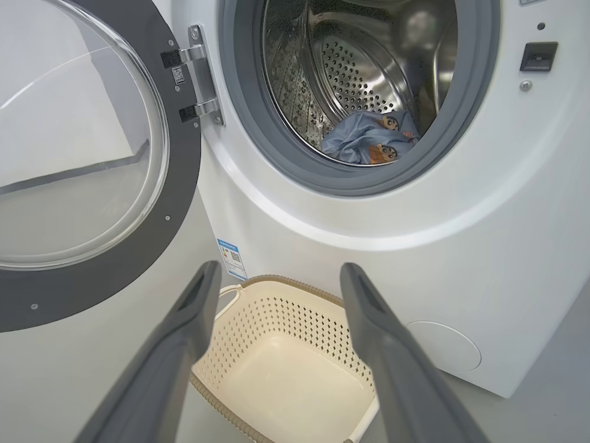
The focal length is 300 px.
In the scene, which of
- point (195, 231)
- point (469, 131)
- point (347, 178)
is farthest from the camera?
point (195, 231)

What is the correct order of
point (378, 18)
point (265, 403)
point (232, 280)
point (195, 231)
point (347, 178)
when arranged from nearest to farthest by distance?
point (347, 178) < point (265, 403) < point (378, 18) < point (232, 280) < point (195, 231)

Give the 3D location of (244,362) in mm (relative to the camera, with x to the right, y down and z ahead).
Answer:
(-92, 257, 542)

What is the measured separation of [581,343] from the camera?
0.514m

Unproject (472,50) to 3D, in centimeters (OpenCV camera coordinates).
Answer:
(15.0, -14.4, 25.9)

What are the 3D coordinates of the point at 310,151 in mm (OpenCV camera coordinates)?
(25, -113, 493)

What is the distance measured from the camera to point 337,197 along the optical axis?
1.426 feet

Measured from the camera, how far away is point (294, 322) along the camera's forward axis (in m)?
0.554

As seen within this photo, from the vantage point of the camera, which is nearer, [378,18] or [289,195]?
[289,195]

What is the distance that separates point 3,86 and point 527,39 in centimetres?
48.2

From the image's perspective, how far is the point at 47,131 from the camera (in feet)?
1.032

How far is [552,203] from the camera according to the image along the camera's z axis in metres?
0.276

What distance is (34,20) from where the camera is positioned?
278 millimetres

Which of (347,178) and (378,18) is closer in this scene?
(347,178)

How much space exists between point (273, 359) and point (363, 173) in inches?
14.70

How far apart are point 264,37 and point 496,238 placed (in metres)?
0.392

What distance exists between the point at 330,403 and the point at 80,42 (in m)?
0.598

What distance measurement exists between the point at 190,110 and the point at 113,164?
13.4cm

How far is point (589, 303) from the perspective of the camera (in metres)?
0.571

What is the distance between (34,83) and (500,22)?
1.466 feet

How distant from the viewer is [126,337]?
609 millimetres

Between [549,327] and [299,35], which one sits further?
[299,35]

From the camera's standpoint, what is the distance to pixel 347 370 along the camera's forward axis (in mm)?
510
